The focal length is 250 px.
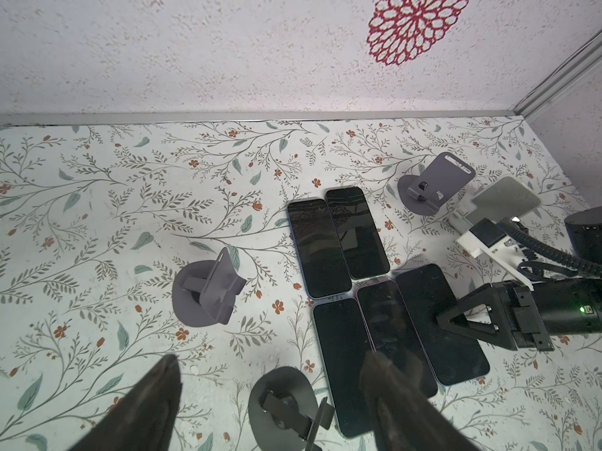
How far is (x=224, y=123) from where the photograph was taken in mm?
456

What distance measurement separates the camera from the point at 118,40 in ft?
1.119

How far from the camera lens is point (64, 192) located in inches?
13.09

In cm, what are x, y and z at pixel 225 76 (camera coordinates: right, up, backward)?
(-13.6, 24.9, -43.5)

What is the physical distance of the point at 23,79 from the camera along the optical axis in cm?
34.0

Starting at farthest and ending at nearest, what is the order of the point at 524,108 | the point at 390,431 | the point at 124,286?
the point at 524,108, the point at 124,286, the point at 390,431

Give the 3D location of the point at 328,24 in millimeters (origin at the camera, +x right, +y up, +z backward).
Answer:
(42, 309, -417)

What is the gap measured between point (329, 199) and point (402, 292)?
0.576ft

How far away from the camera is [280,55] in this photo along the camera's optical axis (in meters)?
0.435

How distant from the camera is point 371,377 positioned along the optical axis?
9.1 cm

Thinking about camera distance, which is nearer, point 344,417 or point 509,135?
point 344,417

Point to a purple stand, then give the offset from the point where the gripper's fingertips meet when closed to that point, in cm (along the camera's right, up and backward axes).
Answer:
[433, 185], offset (22.4, 11.2, -34.5)

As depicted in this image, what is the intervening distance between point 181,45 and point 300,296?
0.402 m

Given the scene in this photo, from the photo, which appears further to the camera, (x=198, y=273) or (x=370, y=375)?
(x=198, y=273)

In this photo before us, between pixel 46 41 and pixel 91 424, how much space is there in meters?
0.465

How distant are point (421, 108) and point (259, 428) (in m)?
0.688

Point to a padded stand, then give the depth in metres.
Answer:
(504,199), 0.441 metres

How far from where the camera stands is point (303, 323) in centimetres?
35.0

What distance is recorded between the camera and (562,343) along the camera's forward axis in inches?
17.57
